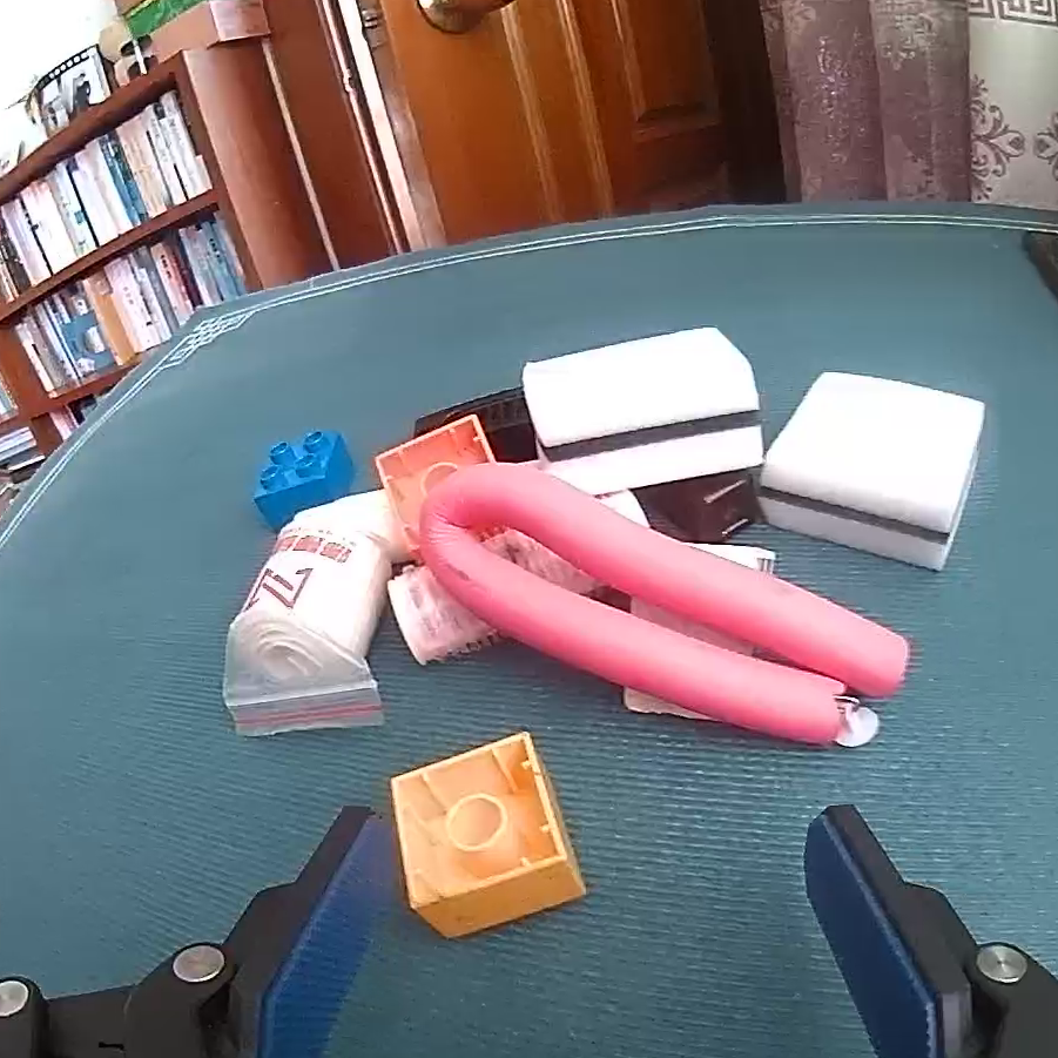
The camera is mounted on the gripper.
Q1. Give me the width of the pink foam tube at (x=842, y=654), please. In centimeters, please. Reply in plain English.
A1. From the image, the width of the pink foam tube at (x=842, y=654) is estimated at 3.3 cm.

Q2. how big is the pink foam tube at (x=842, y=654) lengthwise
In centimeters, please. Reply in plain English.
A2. At full length, the pink foam tube at (x=842, y=654) measures close to 10.4 cm.

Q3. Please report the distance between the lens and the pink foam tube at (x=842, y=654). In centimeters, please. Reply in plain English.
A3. The distance between the lens and the pink foam tube at (x=842, y=654) is 14.7 cm.

